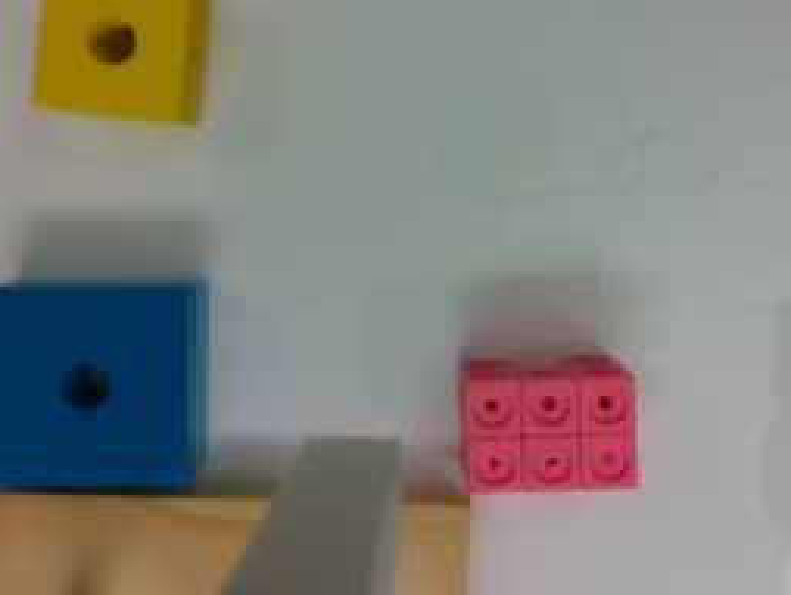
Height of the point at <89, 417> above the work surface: 29 mm.
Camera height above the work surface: 361 mm.
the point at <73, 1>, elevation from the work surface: 29 mm.
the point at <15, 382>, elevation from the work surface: 28 mm.
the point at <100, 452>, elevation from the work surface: 29 mm.
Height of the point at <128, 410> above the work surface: 29 mm.
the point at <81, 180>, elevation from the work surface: 0 mm.
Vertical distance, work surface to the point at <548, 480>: 38 mm.
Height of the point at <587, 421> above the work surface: 38 mm.
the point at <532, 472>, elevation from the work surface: 38 mm.
